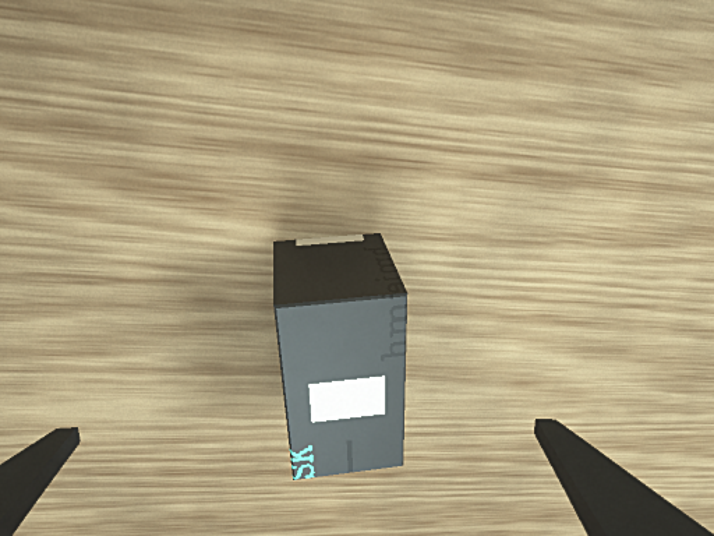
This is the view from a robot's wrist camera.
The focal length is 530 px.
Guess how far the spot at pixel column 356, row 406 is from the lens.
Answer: The depth is 18.5 cm.
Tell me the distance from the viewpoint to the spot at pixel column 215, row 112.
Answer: Roughly 18.2 cm.
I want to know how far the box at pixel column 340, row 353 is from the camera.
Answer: That's 17.4 cm.
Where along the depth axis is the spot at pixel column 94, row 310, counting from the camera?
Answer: Its depth is about 20.9 cm.
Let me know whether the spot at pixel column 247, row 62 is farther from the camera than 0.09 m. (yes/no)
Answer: Yes.
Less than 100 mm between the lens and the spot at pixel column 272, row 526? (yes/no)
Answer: No.
